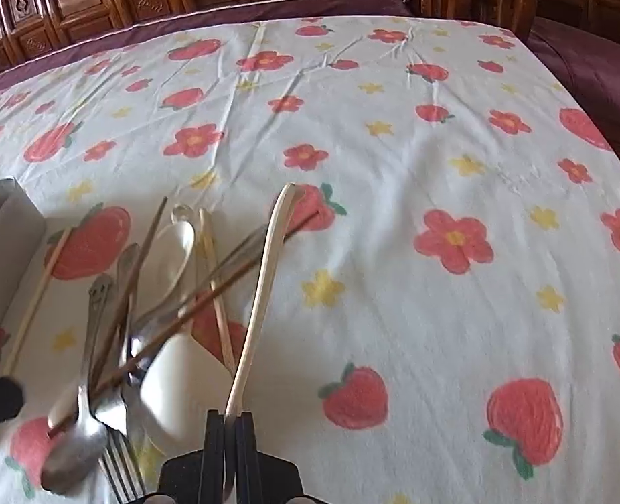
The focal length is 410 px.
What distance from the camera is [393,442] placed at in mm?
185

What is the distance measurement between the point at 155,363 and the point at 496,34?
2.162 ft

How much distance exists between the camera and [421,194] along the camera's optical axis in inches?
11.73

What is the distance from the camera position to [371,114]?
372 millimetres

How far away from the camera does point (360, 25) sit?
547mm

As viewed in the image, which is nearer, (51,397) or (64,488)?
(64,488)

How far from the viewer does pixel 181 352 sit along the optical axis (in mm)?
202

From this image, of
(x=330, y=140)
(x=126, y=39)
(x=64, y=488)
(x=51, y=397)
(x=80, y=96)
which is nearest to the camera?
(x=64, y=488)

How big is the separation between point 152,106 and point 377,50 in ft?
0.93

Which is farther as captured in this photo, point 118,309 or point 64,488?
point 118,309

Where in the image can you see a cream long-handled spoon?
[262,300]

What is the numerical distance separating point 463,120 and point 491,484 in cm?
31.2

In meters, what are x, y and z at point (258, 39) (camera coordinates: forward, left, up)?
(0.534, 0.059, 0.307)

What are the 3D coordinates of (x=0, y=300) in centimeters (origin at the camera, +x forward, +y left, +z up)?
(24.8, 23.3, -2.9)

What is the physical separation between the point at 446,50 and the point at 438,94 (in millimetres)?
143

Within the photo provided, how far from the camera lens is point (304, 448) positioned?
186 mm

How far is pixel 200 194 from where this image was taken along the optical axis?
31.3 centimetres

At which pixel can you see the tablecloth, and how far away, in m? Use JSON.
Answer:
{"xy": [465, 207], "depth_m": 0.287}

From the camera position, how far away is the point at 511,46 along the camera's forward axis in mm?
509
